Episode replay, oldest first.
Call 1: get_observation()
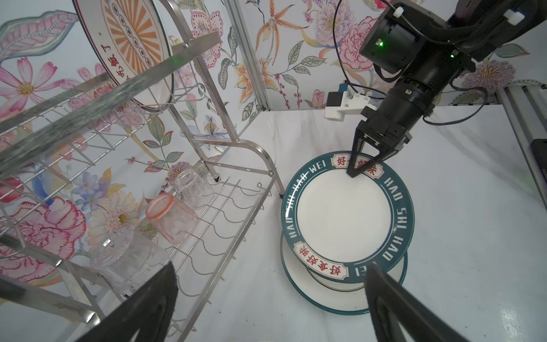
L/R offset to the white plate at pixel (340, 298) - Right 4 in
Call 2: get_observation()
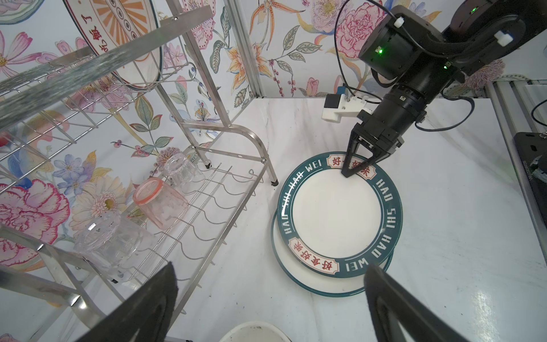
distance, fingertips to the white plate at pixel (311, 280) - 9 in
